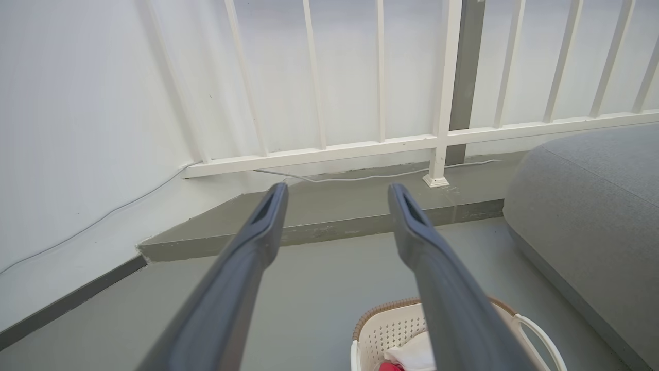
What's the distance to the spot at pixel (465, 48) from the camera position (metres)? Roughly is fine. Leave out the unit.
0.88

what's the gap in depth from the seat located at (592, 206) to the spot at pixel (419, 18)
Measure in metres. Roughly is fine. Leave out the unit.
0.45

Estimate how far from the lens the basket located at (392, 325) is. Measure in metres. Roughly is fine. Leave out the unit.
0.46

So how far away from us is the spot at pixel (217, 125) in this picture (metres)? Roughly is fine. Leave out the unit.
0.85

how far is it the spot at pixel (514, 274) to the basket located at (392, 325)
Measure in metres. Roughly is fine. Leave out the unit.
0.39

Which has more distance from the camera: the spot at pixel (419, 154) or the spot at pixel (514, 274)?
spot at pixel (419, 154)

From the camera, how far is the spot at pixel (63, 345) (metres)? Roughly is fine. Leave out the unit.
0.56

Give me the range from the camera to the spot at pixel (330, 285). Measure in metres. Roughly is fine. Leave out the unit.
0.66

